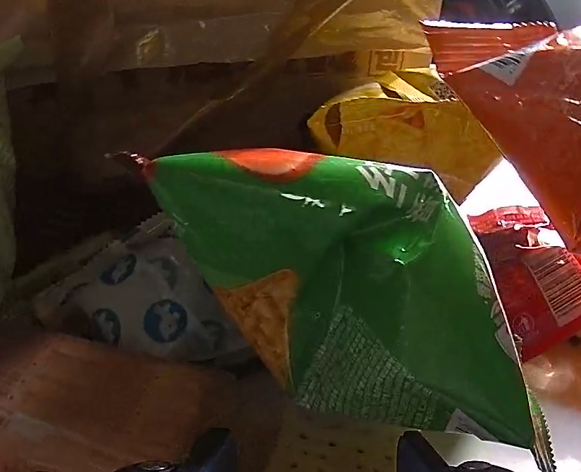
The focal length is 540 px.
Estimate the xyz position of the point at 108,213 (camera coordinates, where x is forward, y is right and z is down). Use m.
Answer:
(0.245, -0.086, -0.012)

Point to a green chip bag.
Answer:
(361, 288)

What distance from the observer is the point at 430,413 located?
116mm

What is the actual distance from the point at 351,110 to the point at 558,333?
123mm

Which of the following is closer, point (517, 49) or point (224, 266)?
point (517, 49)

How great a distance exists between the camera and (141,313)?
0.19 metres

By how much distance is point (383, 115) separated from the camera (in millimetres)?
194

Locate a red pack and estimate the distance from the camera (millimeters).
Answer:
(542, 273), 211 millimeters

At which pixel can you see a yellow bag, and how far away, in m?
[398,122], 0.197 m

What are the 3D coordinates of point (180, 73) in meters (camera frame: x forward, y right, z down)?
(0.217, -0.046, -0.069)

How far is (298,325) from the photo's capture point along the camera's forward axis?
0.13 meters

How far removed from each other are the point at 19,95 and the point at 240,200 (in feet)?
0.45

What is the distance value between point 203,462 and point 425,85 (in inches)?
7.18

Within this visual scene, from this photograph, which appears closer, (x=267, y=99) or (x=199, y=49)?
(x=199, y=49)

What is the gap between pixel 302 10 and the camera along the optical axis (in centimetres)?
22.5

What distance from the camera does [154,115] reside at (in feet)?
0.72

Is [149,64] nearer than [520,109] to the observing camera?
No

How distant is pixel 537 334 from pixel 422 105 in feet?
0.34

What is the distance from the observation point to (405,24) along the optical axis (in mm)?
249

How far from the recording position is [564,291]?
0.673ft
